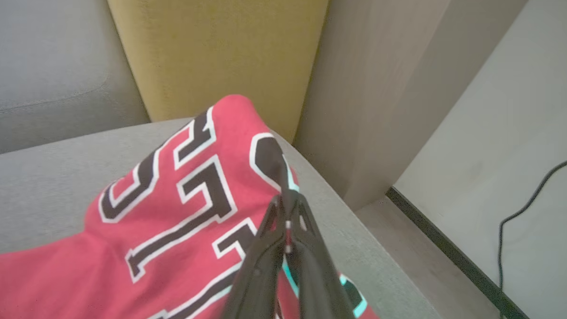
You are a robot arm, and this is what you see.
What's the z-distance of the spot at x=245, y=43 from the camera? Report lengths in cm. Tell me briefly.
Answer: Maybe 36.9cm.
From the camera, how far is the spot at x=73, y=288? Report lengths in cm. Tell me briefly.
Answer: 14.6cm or so.
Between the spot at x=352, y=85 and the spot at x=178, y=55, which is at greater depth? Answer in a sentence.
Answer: The spot at x=352, y=85, it's more distant.
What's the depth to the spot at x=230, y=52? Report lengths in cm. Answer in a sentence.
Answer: The depth is 36.7cm.
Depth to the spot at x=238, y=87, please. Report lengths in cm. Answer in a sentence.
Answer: The depth is 40.9cm.
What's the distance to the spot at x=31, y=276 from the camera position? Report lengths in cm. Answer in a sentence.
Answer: The spot at x=31, y=276 sits about 14.5cm away.
